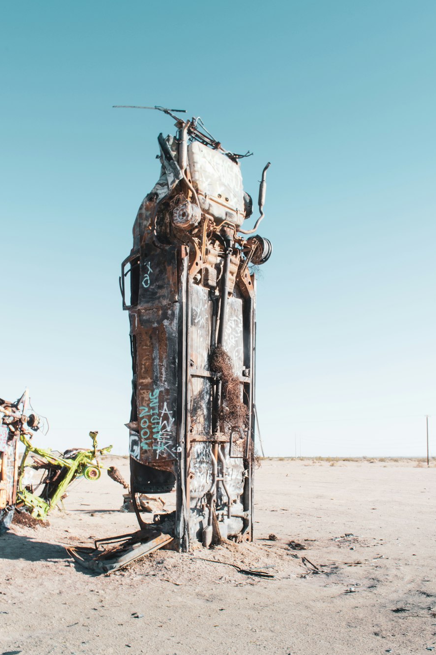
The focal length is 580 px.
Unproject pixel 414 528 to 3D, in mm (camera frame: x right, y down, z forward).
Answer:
(4716, 4813, 14043)

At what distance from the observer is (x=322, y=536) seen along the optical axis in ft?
42.2

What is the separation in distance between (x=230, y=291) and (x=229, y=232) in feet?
3.94

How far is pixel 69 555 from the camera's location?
10248 millimetres

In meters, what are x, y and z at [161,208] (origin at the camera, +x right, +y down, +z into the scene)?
(-1.05, -2.23, 10.90)

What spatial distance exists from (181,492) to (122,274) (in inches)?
168

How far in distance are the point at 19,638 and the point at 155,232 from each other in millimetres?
6912

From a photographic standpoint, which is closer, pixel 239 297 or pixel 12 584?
pixel 12 584

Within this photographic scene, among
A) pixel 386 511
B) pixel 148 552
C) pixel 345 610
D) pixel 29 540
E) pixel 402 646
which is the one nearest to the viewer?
pixel 402 646

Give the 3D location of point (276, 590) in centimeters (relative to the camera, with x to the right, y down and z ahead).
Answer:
(83, 374, 833)

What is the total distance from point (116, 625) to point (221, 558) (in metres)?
3.30

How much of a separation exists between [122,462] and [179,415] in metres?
47.8

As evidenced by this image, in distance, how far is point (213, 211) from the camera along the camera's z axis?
11.4 metres

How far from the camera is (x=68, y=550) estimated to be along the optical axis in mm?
10200

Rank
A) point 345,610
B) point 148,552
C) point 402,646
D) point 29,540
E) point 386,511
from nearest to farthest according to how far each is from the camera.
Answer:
point 402,646, point 345,610, point 148,552, point 29,540, point 386,511

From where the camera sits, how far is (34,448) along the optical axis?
13.8 m

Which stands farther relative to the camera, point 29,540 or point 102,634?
point 29,540

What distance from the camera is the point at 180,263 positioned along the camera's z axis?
10.5 metres

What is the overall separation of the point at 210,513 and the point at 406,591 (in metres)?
3.63

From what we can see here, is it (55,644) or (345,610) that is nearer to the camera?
(55,644)

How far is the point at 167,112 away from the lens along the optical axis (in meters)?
11.3

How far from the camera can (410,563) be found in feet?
33.5

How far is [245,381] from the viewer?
12.0 meters
